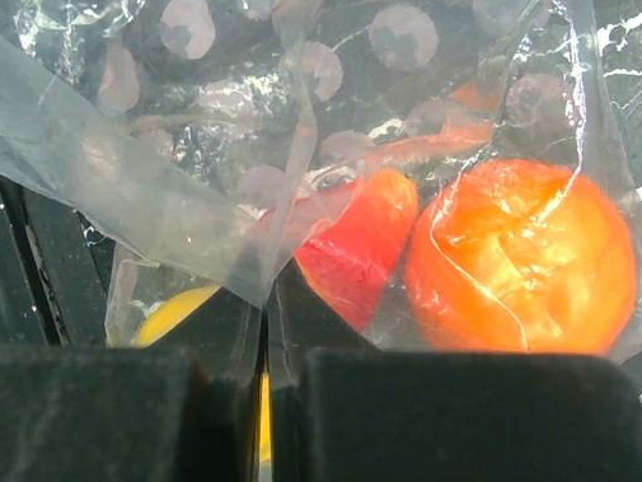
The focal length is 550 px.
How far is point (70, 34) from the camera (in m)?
0.252
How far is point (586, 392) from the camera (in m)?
0.033
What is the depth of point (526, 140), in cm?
22.3
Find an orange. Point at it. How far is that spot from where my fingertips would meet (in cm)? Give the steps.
Where the fingertips would meet: pixel (266, 253), depth ≈ 14.9 cm
Orange: pixel (520, 258), depth ≈ 17.9 cm
Ahead = object depth - fingertip depth = 17.9 - 14.9 = 3.0 cm
Right of the fingertips ≈ 8.3 cm
Down from the fingertips ≈ 0.6 cm
Total distance = √(ahead² + right² + down²) = √(3.0² + 8.3² + 0.6²) = 8.8 cm
